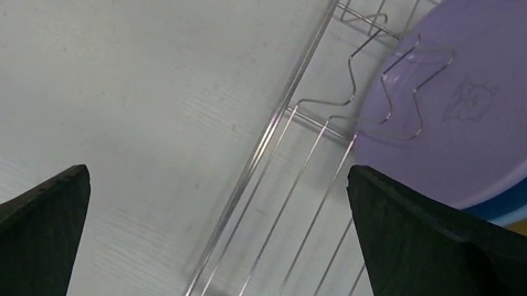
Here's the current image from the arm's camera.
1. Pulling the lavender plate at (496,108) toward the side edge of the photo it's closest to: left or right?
right
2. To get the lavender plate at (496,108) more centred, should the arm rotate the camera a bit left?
no
